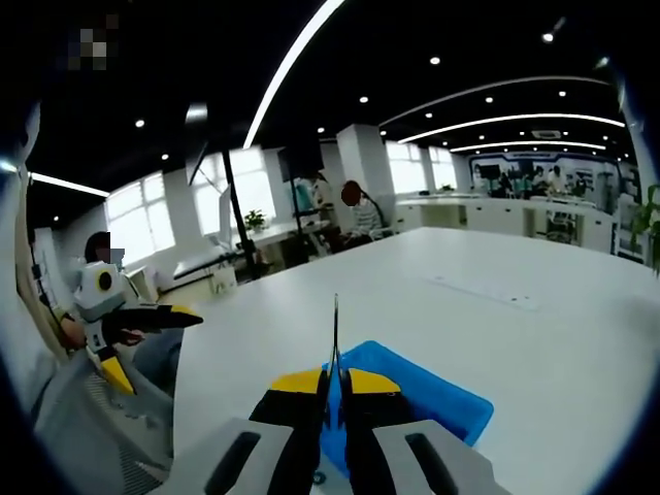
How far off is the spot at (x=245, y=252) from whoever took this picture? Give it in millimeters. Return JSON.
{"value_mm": 874}

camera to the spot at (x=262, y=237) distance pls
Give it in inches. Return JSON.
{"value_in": 84.5}

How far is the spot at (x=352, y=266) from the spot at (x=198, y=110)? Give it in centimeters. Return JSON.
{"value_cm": 80.1}

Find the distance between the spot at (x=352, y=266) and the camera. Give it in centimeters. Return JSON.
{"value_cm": 69.4}

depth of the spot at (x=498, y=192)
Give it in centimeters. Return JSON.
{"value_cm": 395.4}

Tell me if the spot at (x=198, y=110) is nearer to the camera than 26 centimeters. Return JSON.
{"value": false}

